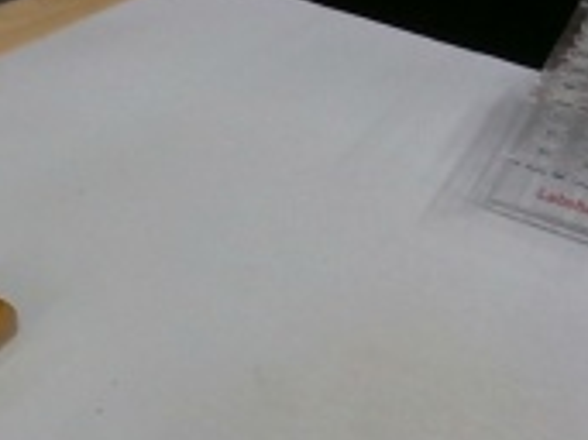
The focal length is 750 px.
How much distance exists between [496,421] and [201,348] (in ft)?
0.393

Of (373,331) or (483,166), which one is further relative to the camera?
(483,166)

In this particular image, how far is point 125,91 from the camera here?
470 mm

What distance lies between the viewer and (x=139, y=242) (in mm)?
350

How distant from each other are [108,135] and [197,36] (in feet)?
0.518

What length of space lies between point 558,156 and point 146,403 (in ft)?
0.805

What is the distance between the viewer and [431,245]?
0.382 meters

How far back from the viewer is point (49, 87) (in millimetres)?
460

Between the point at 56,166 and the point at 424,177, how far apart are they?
20.4 cm

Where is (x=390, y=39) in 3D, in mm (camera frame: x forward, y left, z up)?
(596, -72, 137)

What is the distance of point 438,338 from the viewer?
0.326 meters

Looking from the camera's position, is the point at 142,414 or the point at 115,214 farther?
the point at 115,214

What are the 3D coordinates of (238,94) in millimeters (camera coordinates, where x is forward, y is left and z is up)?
(488, 37, 80)

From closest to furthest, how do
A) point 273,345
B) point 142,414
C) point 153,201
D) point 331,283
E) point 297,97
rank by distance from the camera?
1. point 142,414
2. point 273,345
3. point 331,283
4. point 153,201
5. point 297,97

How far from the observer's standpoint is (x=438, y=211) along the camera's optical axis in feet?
1.341

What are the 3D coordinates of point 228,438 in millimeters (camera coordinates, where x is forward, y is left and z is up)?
(265, 24, -79)

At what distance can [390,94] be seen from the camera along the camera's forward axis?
518mm

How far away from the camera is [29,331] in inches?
11.51

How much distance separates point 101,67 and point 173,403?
0.287 metres

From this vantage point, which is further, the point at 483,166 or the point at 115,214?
the point at 483,166

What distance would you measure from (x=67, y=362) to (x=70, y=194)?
11.7 centimetres

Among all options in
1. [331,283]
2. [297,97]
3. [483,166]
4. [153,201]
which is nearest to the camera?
[331,283]

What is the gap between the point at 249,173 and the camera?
412mm
